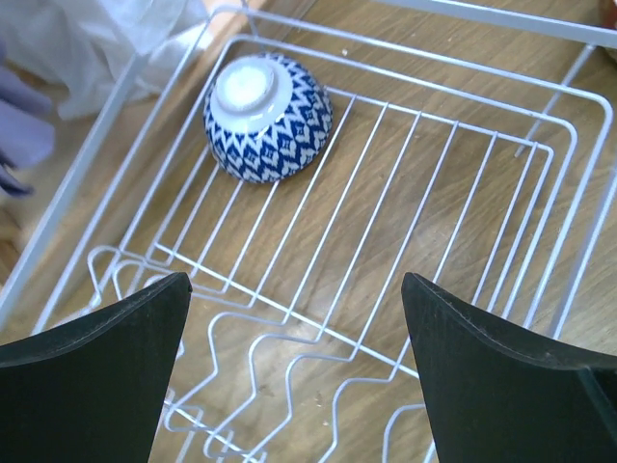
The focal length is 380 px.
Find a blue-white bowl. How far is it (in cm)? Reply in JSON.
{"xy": [268, 110], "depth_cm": 28.7}
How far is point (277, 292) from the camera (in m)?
0.326
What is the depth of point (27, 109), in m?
0.252
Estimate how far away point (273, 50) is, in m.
0.380
